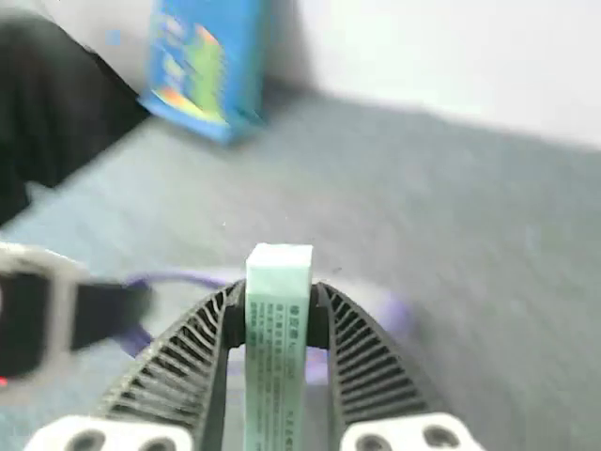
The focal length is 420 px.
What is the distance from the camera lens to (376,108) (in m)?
0.580

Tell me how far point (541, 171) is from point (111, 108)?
705 millimetres

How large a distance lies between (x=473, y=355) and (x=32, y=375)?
0.928 ft

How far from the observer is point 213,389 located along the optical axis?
88mm

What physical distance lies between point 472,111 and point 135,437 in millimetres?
507

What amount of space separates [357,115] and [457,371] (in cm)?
38.2

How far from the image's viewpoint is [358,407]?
83mm

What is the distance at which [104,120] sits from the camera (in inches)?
29.68

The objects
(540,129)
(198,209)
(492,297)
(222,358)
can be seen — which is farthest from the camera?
(198,209)

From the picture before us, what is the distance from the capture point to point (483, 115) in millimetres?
490

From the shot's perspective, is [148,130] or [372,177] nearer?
[372,177]

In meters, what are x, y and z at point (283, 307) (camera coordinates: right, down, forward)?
(-0.008, 0.023, 0.119)

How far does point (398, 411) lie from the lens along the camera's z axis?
0.082 metres

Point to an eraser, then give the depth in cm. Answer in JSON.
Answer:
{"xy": [279, 266], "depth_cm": 11.7}

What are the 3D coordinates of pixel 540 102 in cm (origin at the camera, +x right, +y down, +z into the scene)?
(24.0, -12.8, 44.3)

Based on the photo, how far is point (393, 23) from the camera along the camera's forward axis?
19.08 inches

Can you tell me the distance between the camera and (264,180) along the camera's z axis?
53.1cm

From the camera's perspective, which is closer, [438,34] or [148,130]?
[438,34]
